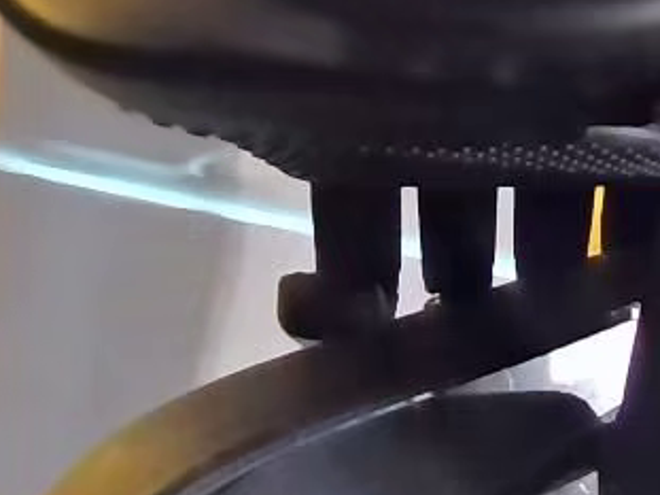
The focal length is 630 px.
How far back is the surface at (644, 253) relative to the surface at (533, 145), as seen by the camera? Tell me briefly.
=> Around 0.030 m, I think.
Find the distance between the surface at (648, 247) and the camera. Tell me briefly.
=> It's 0.094 m away.
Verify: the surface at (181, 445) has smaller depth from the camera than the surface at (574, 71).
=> Nope.
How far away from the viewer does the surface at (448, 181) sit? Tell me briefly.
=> It's roughly 0.083 m from the lens.
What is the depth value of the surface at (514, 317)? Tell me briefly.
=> Maybe 0.094 m.
